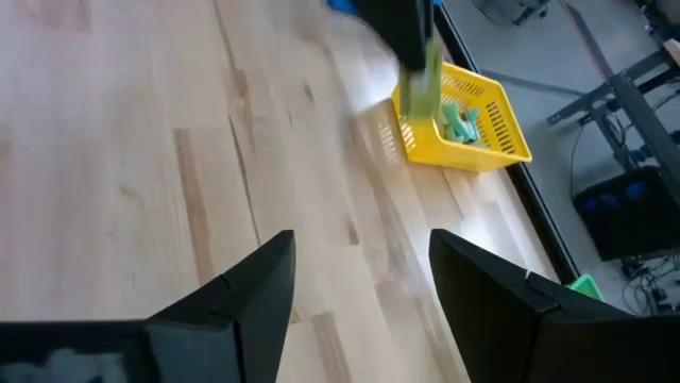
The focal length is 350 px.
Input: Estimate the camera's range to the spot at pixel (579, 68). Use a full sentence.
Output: The camera sees the spot at pixel (579, 68) at a depth of 3614 millimeters.
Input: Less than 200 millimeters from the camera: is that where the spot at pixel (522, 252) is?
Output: No.
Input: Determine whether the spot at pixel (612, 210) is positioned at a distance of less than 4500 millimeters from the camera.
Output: Yes.
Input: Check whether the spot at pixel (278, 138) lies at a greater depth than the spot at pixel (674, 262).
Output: No.
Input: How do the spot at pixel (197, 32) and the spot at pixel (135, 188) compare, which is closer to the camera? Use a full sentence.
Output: Of the spot at pixel (135, 188) and the spot at pixel (197, 32), the one nearer the lens is the spot at pixel (135, 188).
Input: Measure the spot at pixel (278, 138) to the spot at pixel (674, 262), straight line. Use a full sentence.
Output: Going straight from the spot at pixel (278, 138) to the spot at pixel (674, 262) covers 3660 millimeters.
